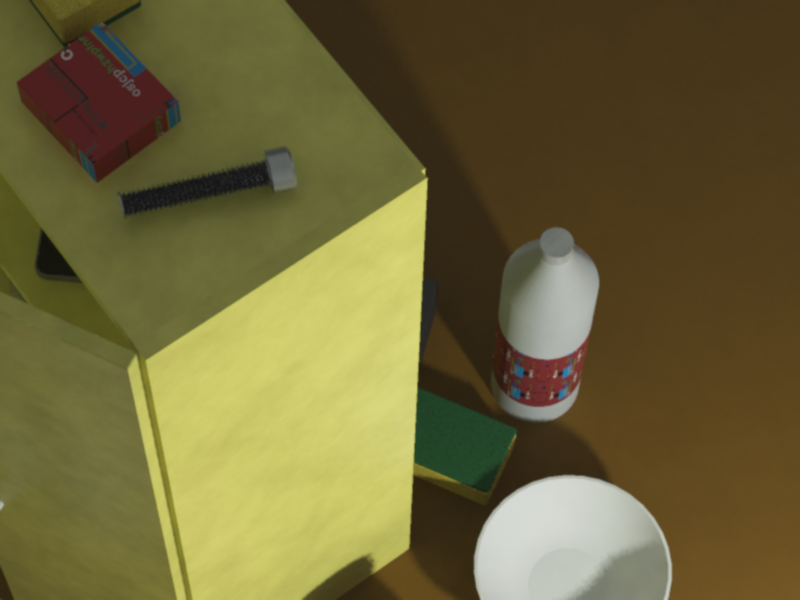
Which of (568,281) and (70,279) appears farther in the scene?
(568,281)

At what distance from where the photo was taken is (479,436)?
240.5cm

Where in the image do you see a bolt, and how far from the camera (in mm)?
[229,181], 1682 mm

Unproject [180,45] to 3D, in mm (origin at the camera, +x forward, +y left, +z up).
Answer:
(1751, 155, 180)

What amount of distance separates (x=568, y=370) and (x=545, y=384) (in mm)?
28

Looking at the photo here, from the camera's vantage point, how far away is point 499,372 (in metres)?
2.402

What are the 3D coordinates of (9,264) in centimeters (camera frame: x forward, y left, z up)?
(195.3, 30.7, 2.8)

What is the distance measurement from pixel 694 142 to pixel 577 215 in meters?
0.152

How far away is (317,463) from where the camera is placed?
2030mm

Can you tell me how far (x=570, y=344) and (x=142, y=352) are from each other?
727 mm

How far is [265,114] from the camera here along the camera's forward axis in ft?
5.670

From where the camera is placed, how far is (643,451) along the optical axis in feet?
8.016

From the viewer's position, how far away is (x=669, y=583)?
232.3cm

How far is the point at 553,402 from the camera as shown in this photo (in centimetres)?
241.5

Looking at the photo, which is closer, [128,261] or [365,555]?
[128,261]

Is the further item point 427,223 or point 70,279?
point 427,223

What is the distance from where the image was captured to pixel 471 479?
7.828 ft

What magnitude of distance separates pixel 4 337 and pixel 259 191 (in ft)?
0.661

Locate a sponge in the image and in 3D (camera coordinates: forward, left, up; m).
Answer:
[459,447], at (2.400, -0.058, -0.143)
